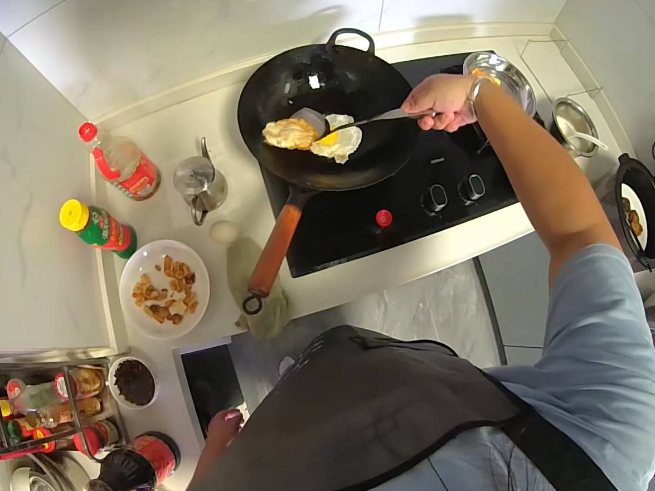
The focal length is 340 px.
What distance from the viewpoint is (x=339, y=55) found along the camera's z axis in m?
0.654

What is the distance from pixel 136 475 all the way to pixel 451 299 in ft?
4.608

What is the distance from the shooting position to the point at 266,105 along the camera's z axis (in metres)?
0.646

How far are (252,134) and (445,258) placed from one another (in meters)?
0.479

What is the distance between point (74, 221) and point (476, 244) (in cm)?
83.5

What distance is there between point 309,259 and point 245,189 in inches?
13.38

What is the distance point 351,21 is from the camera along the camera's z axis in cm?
71.4

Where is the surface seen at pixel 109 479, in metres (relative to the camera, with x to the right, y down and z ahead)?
(-0.330, 0.394, 0.378)

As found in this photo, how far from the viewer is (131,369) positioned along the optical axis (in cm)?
59.7

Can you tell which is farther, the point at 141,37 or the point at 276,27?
the point at 276,27

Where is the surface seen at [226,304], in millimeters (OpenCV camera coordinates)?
(-200, 121, 666)

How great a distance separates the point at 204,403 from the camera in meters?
1.289

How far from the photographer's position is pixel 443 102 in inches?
16.40

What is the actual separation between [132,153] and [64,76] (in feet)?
0.972

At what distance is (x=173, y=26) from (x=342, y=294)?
0.668 m

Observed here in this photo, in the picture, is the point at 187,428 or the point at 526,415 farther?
the point at 187,428

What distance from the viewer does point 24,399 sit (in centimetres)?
46.8

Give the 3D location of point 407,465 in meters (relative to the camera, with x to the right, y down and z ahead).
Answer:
(0.065, 0.157, 0.207)

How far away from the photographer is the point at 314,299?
2.175 feet

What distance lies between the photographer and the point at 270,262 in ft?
1.555
